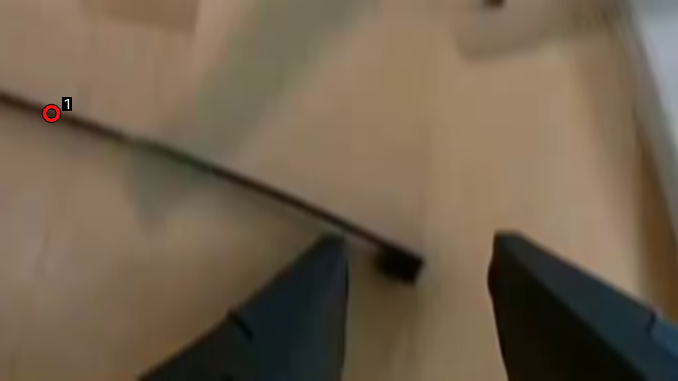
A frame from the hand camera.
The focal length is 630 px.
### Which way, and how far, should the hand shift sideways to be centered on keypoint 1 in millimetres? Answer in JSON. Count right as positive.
{"right_mm": -69}

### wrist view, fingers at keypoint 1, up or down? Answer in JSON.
{"result": "up"}

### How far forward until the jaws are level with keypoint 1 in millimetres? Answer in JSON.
{"result_mm": 8}

